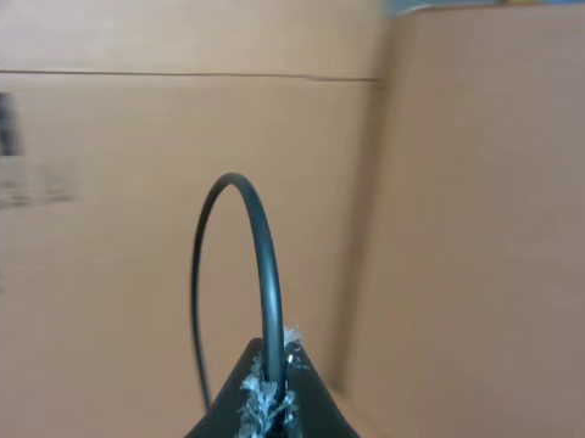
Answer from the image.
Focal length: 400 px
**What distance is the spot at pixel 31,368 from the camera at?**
~17.5 in

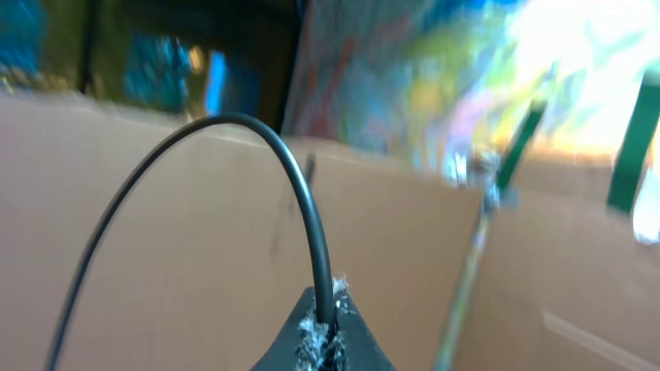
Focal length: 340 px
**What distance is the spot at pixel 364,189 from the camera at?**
~27.6 in

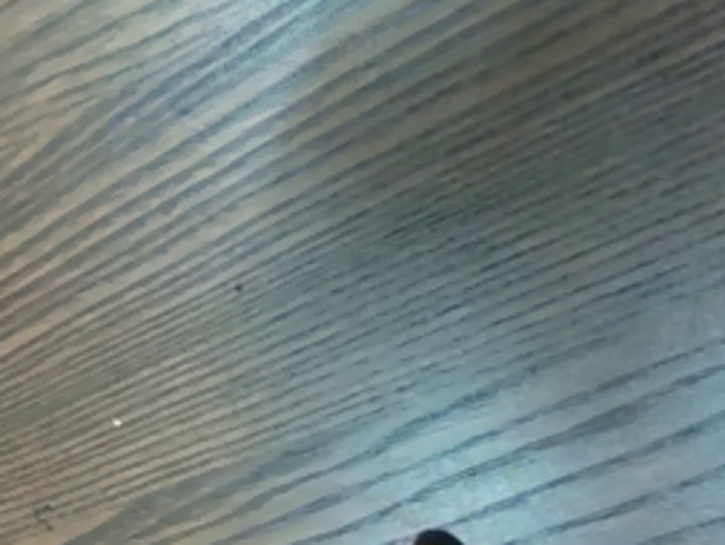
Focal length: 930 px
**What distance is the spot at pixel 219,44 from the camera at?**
~7.2 in

